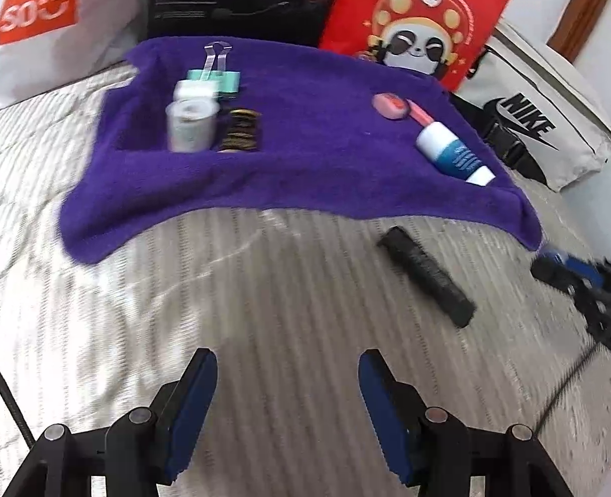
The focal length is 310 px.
- Pixel (163, 398) and pixel (508, 408): how much farther off is the second one?
- 77 millimeters.
- Give me the depth of pixel (337, 446).
- Somewhere near 120 millimeters.
- farther from camera: pixel (425, 189) or pixel (53, 322)?
- Pixel (425, 189) is farther.
- How much farther from the camera is pixel (229, 356) than pixel (87, 448)?
- Estimated 78 millimeters.
